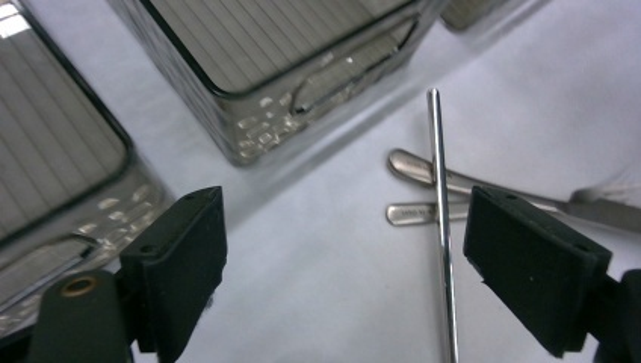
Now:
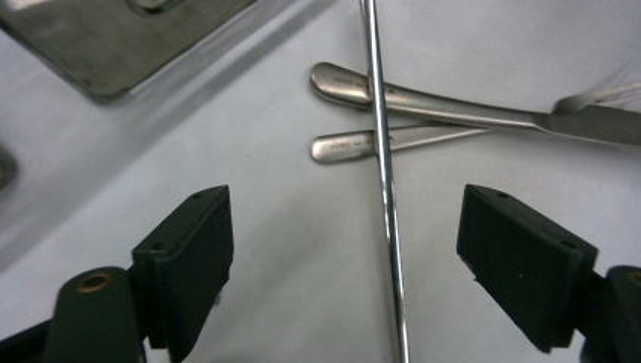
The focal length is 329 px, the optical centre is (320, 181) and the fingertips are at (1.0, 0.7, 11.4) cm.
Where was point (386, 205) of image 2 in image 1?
[444, 261]
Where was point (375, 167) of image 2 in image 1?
[435, 231]
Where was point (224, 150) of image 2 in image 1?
[322, 208]
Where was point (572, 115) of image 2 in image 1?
[586, 204]
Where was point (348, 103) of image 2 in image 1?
[415, 181]
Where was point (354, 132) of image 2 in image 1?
[419, 203]
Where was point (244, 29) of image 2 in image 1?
[340, 118]
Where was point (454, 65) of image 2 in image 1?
[494, 157]
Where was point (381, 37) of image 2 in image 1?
[444, 131]
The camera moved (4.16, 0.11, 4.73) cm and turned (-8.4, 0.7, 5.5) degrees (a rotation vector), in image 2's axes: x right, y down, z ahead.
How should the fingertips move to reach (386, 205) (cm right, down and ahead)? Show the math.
In image 1: (444, 261)
Lens distortion: small
Corrected for the turn = (444, 261) rotated by (8.4, -0.7, -5.5) degrees = (441, 200)
Disparity in x = 441 − 386 = 55 px
Pixels from centre = 441 − 320 = 121 px
Depth = (focal length × move right − pixels from centre × move ahead) ÷ disparity = (329 × 4.16 − 121 × 4.73) ÷ 55 = (1368.64 − 572.33) ÷ 55 = 796.31 ÷ 55 = 14.5 cm
Right of the camera = (x − centre x) × depth ÷ focal length = (386 − 320) × 14.5 ÷ 329 = 2.9 cm
Down from the camera = (y − centre y) × depth ÷ focal length = (205 − 181) × 14.5 ÷ 329 = 1.1 cm
Offset = (right, down, depth) − fingertips = (2.9, 1.1, 14.5) − (1.0, 0.7, 11.4) = (1.9, 0.4, 3.1) cm
Would closing now pinch that exact spot? no
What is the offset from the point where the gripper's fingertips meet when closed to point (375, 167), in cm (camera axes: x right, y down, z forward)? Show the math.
In image 1: (435, 231)
Lens distortion: small
Corrected for the turn = (435, 231) rotated by (8.4, -0.7, -5.5) degrees = (431, 171)
Disparity in x = 431 − 375 = 56 px
Pixels from centre = 431 − 320 = 111 px
Depth = (focal length × move right − pixels from centre × move ahead) ÷ disparity = (329 × 4.16 − 111 × 4.73) ÷ 56 = (1368.64 − 525.03) ÷ 56 = 843.61 ÷ 56 = 15.1 cm
Right of the camera = (x − centre x) × depth ÷ focal length = (375 − 320) × 15.1 ÷ 329 = 2.5 cm
Down from the camera = (y − centre y) × depth ÷ focal length = (167 − 181) × 15.1 ÷ 329 = -0.6 cm
Offset = (right, down, depth) − fingertips = (2.5, -0.6, 15.1) − (1.0, 0.7, 11.4) = (1.5, -1.3, 3.7) cm
Would closing now pinch that exact spot? no
